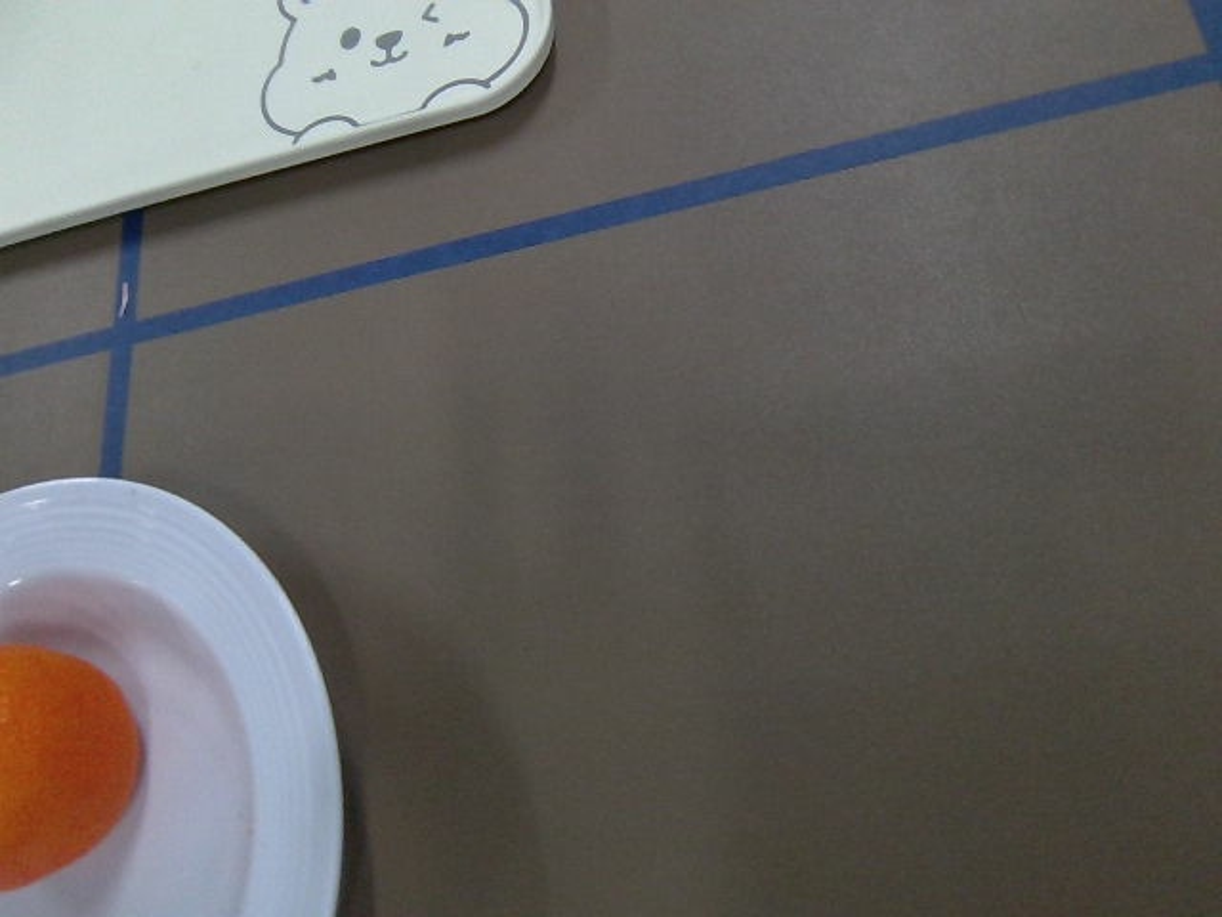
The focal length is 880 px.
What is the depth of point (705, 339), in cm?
28.2
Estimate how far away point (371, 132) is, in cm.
32.9
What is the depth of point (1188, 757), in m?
0.216
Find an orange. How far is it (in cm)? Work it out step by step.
Position in the image: (69, 736)
Opposite edges: (70, 656), (70, 862)
Size in pixels = 862 - 656 = 206 px
Physical size ≈ 6.1 cm
Depth = focal length × physical size / size in pixels = 880 × 6.1 / 206 = 26.1 cm
